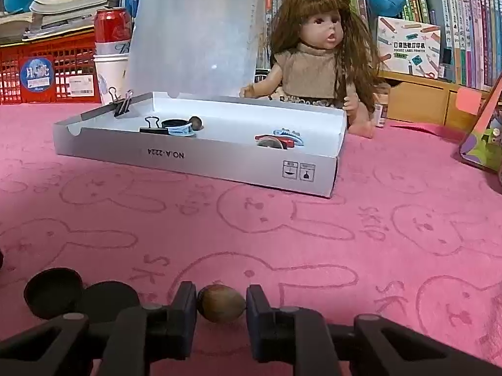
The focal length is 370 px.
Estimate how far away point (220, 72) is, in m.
0.573
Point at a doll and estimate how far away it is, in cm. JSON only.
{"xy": [323, 50], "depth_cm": 49.6}
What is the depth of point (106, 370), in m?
0.064
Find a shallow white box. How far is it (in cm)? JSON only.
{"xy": [223, 151], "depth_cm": 31.0}
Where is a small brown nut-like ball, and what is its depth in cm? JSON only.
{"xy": [220, 303], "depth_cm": 13.3}
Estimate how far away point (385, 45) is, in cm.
53.4
